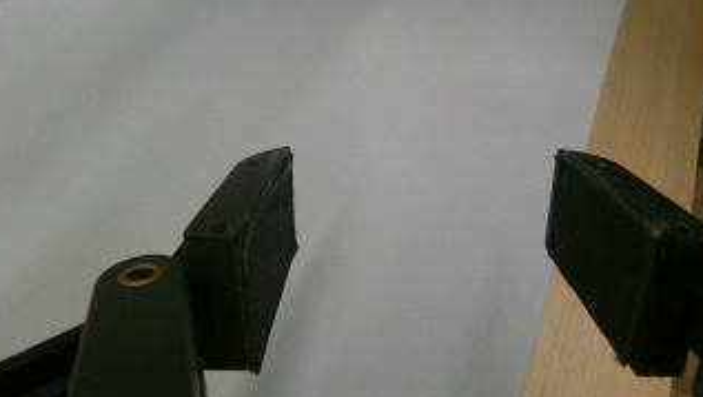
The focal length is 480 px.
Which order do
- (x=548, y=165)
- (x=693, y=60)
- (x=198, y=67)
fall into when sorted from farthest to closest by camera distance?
(x=693, y=60) > (x=548, y=165) > (x=198, y=67)

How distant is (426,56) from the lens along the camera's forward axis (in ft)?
0.676

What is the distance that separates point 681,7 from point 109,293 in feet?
1.086

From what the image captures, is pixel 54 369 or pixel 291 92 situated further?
pixel 291 92

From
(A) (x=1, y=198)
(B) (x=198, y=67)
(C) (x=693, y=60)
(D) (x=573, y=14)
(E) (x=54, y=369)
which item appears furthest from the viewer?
(C) (x=693, y=60)

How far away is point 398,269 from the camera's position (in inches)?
6.76

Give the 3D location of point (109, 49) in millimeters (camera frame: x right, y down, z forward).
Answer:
(-87, -54, 175)

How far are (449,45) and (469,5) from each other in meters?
0.028

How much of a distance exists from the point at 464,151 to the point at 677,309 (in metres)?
0.127

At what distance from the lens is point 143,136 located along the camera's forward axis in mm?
167

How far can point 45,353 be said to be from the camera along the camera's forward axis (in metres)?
0.068

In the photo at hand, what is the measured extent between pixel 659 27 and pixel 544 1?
3.20 inches

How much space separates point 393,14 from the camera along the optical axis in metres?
0.210

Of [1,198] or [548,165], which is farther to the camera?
[548,165]

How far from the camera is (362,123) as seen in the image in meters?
0.188

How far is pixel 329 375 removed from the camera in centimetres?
15.5

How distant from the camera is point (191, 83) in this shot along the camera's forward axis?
0.583 ft

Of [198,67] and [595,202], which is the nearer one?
[595,202]

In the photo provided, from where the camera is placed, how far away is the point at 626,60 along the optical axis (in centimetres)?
24.4

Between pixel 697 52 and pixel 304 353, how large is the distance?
0.273 m

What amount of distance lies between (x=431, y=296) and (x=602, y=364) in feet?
0.273

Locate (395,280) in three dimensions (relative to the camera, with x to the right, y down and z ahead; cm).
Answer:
(1.6, 2.9, 17.0)

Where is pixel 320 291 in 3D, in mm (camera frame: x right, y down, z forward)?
(-10, 31, 163)
